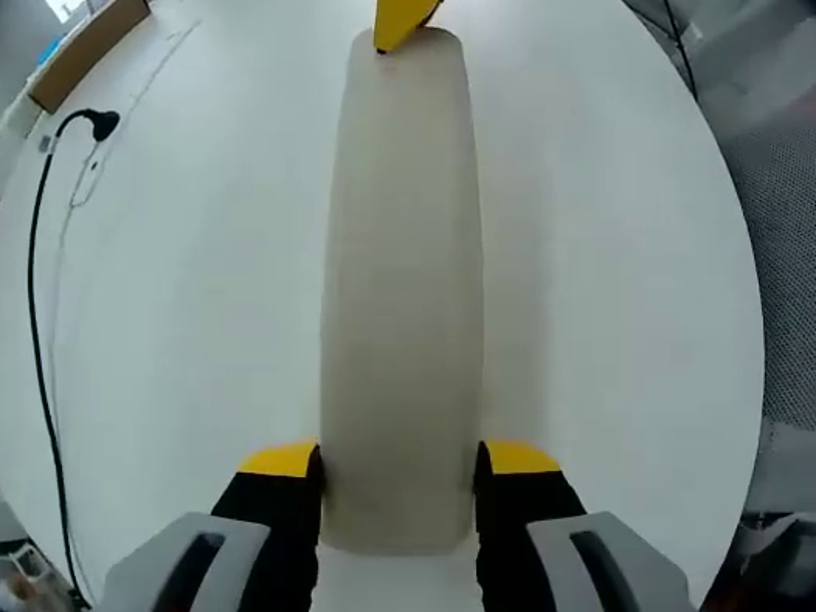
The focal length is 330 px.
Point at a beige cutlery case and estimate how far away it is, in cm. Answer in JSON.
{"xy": [399, 261], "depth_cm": 10.4}
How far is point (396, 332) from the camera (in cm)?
10.1
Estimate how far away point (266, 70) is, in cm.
19.4
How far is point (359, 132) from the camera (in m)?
0.112
